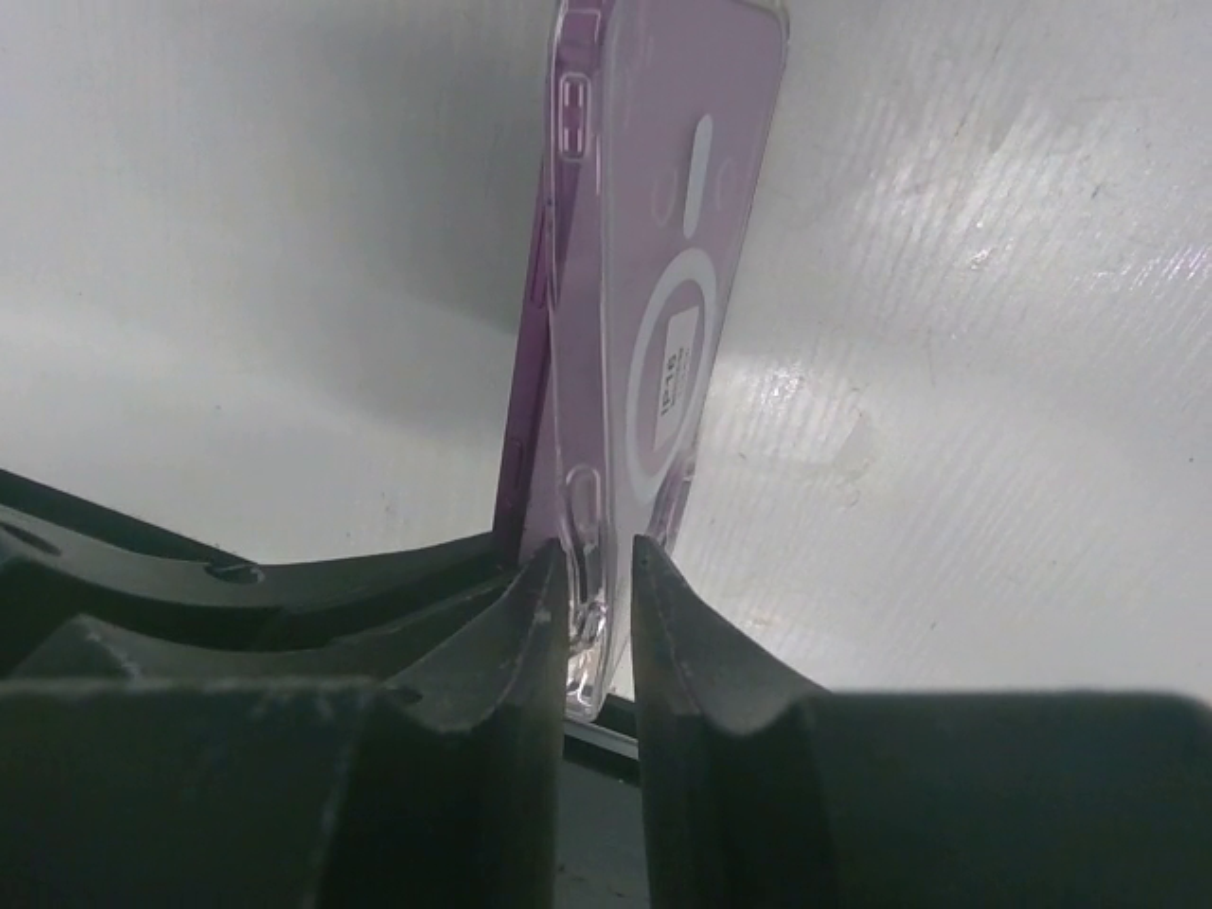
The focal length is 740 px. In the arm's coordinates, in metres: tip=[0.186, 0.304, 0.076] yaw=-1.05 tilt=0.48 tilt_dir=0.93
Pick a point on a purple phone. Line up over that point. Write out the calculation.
Purple phone: at (616, 487)
Going straight down, the gripper lands at: (610, 512)
Error right in the image ≈ 0.000 m
Error up in the image ≈ 0.002 m
Image right, in the arm's axes = (cos(yaw), sin(yaw)) = (cos(-1.05), sin(-1.05)) = (0.498, -0.867)
Image up, in the arm's axes = (-sin(yaw), cos(yaw)) = (0.867, 0.498)
Move = error right × image right + error up × image up = 0.000 × (0.498, -0.867) + 0.002 × (0.867, 0.498) = (0.002, 0.001) m
Goal = tip + move = (0.186, 0.304) + (0.002, 0.001) = (0.188, 0.305) m
Distance to move = √(0.002² + 0.001²) = 0.002 m
Lined up before the move (within 0.02 m)? 0.002 < 0.02, so yes
